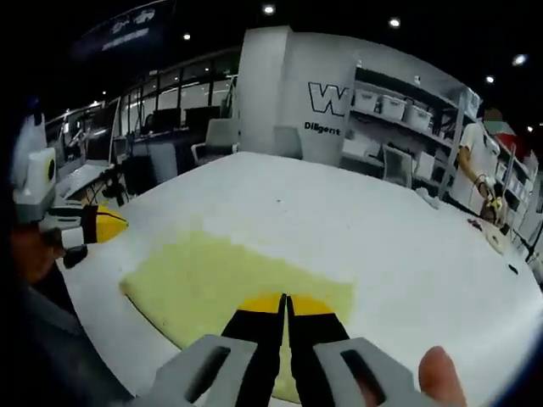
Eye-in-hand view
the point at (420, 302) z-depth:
24.0 cm
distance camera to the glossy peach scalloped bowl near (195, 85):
not visible
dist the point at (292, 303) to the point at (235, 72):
378.5 cm
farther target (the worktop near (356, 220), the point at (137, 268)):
the worktop near (356, 220)
